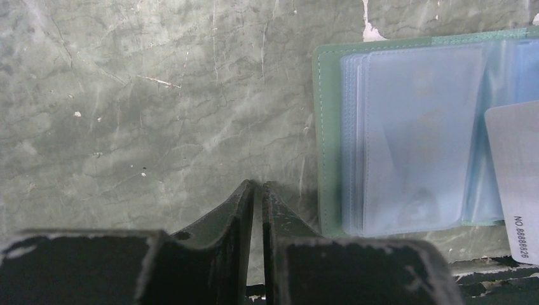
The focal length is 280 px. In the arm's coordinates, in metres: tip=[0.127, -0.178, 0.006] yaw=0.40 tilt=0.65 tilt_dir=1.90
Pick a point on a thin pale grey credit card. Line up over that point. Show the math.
Thin pale grey credit card: at (517, 165)
Where the gripper would land: (257, 184)
Error right in the picture ≈ 0.126 m
Error up in the picture ≈ 0.017 m
Picture right, in the arm's axes = (cos(yaw), sin(yaw)) = (cos(0.40), sin(0.40)) = (0.921, 0.389)
Picture up, in the arm's axes = (-sin(yaw), cos(yaw)) = (-0.389, 0.921)
Move = error right * picture right + error up * picture up = 0.126 * (0.921, 0.389) + 0.017 * (-0.389, 0.921) = (0.109, 0.065) m
Target = tip + move = (0.127, -0.178) + (0.109, 0.065) = (0.236, -0.113) m
Length of the move = sqrt(0.109^2 + 0.065^2) = 0.127 m
Lined up to begin with (within 0.02 m)? 0.127 >= 0.02, so no
